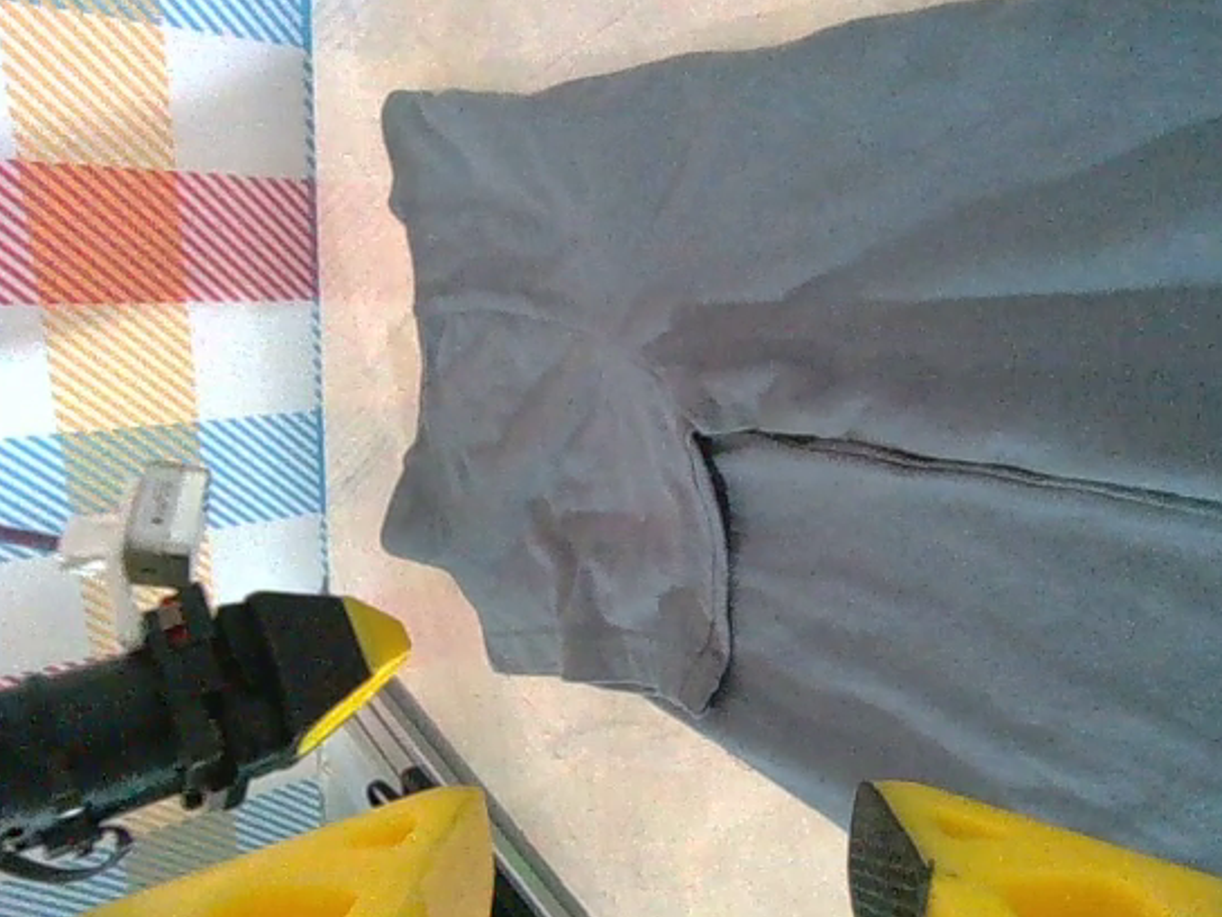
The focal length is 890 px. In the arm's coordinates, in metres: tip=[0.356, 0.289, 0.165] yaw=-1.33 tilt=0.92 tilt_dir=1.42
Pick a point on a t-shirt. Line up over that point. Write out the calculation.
T-shirt: at (1005, 360)
Going straight down, the gripper lands at: (1216, 586)
Offset right in the picture ≈ -0.050 m
Offset up in the picture ≈ 0.048 m
Picture right, in the arm's axes = (cos(yaw), sin(yaw)) = (cos(-1.33), sin(-1.33)) = (0.238, -0.971)
Picture up, in the arm's axes = (-sin(yaw), cos(yaw)) = (0.971, 0.238)
Move = offset right × picture right + offset up × picture up = -0.050 × (0.238, -0.971) + 0.048 × (0.971, 0.238) = (0.035, 0.060) m
Goal = tip + move = (0.356, 0.289) + (0.035, 0.060) = (0.391, 0.349) m
Distance to move = √(0.035² + 0.060²) = 0.069 m
Lined up before moving (within 0.02 m)? 0.069 ≥ 0.02, so no
